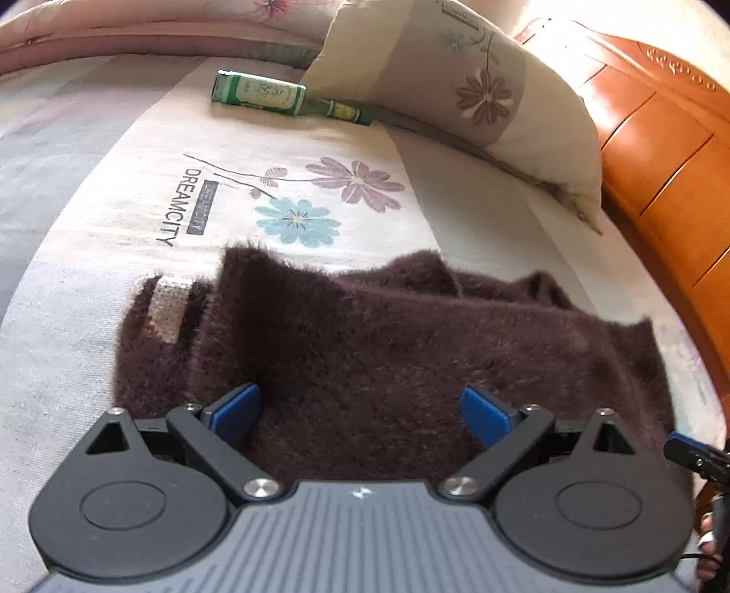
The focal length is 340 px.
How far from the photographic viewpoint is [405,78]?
1.415ft

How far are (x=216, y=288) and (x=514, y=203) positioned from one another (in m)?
0.47

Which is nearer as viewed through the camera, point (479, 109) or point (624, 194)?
point (479, 109)

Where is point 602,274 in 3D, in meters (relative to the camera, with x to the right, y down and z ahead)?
(0.395, -0.053, 0.453)

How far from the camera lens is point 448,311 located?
0.642 ft

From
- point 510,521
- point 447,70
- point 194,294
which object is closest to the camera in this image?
point 510,521

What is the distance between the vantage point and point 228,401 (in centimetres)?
10.7

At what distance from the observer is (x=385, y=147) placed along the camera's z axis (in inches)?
16.71

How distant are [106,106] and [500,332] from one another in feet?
1.72

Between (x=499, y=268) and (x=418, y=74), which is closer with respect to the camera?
(x=499, y=268)

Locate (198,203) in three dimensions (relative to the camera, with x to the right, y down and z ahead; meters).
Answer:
(-0.130, -0.084, 0.246)

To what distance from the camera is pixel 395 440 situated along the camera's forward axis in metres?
0.14

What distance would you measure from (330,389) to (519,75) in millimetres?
612

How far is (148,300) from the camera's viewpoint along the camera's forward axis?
144mm

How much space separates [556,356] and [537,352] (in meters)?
0.02

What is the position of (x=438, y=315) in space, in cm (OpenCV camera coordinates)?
(4.5, 0.5, 19.1)

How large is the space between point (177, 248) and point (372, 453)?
18.5cm

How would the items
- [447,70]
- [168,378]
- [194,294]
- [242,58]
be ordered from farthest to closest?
[242,58] → [447,70] → [194,294] → [168,378]

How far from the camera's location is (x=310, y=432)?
131mm

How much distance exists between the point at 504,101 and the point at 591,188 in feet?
0.91

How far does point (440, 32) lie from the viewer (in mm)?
402

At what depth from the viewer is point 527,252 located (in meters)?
0.39

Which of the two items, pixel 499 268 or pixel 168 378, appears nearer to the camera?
pixel 168 378
